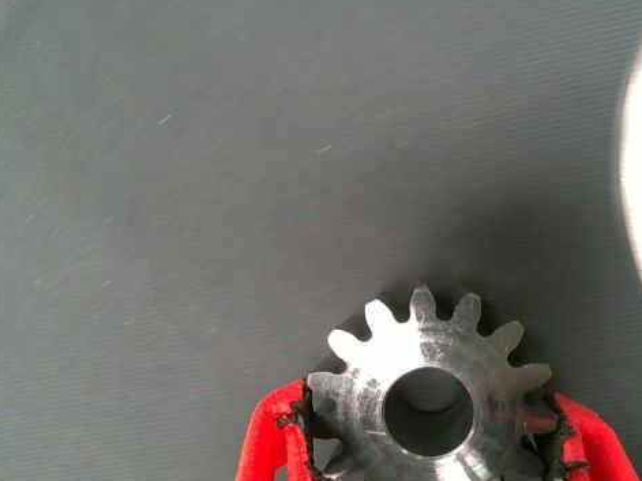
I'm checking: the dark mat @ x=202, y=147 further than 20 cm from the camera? no
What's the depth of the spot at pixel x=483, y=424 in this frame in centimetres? about 8.0 cm
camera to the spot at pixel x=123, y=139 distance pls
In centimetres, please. about 12.4 cm
